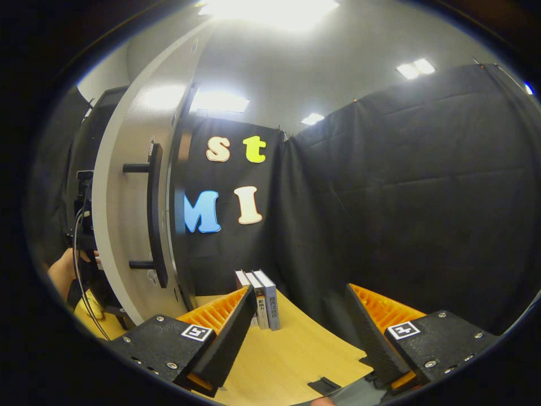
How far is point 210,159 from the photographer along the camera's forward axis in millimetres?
1200

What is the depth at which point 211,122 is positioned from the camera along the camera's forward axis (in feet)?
4.04

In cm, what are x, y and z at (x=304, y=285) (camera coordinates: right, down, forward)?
(19.6, 58.6, 99.4)

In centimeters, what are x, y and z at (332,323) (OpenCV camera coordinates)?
(32.2, 79.2, 76.2)

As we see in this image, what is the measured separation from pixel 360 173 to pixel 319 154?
374mm

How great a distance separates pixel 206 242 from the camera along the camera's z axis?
107.6cm

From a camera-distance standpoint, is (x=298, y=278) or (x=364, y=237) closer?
(x=364, y=237)

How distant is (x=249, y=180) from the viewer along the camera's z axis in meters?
1.30

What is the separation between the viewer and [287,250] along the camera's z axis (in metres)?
1.13

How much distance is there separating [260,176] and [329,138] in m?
0.60

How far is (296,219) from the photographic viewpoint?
117.8 cm

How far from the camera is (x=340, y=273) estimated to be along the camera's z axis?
0.83m

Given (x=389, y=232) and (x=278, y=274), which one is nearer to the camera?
(x=389, y=232)

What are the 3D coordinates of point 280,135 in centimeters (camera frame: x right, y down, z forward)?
(7.7, -70.1, 152.5)

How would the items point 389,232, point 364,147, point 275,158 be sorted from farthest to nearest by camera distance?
point 275,158
point 364,147
point 389,232

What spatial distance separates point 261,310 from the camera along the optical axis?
53.0cm

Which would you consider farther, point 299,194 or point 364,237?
point 299,194

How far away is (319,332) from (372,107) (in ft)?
3.87

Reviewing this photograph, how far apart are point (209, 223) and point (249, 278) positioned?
0.63 meters

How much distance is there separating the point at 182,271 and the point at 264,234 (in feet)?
2.70

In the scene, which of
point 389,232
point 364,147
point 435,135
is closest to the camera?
point 435,135

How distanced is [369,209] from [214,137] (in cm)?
117.8

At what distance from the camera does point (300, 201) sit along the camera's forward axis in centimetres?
118.3
